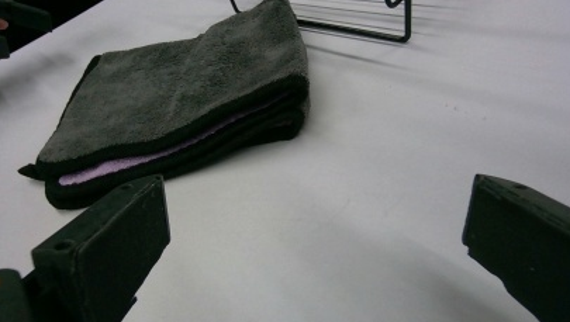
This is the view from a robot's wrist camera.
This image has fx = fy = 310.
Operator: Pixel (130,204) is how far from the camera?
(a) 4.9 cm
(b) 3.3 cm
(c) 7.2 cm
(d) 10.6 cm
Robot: c
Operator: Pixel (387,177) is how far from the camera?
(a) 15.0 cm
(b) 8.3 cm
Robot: a
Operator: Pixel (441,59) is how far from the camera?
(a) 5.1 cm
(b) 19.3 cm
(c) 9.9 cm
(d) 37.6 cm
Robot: b
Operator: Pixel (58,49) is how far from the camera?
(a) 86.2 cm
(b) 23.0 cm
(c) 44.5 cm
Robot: c
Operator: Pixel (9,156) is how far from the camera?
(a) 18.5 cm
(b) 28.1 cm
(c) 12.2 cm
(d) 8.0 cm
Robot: b
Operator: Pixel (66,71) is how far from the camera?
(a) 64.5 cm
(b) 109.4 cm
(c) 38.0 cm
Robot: c
